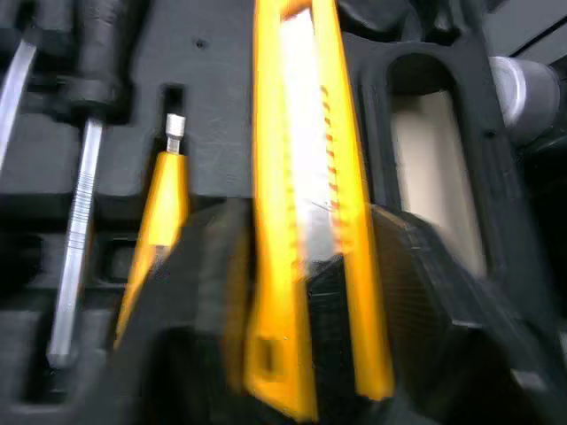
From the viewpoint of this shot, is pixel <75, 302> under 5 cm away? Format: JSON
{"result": false}
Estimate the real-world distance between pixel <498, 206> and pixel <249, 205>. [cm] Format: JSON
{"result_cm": 7.6}
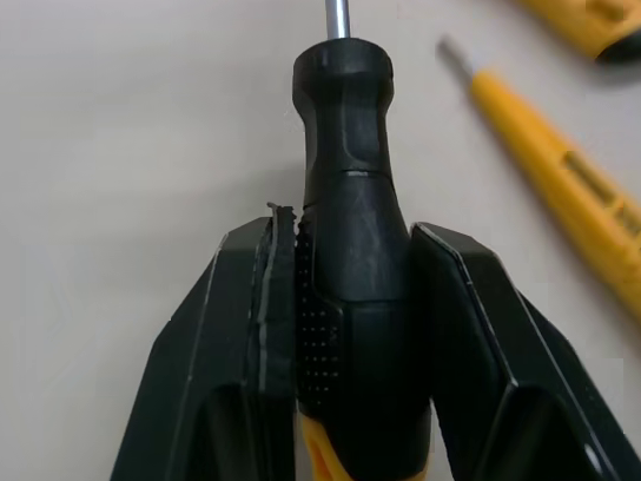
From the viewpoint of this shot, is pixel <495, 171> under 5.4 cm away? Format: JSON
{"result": false}
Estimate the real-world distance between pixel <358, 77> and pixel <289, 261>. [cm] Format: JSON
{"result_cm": 4.5}
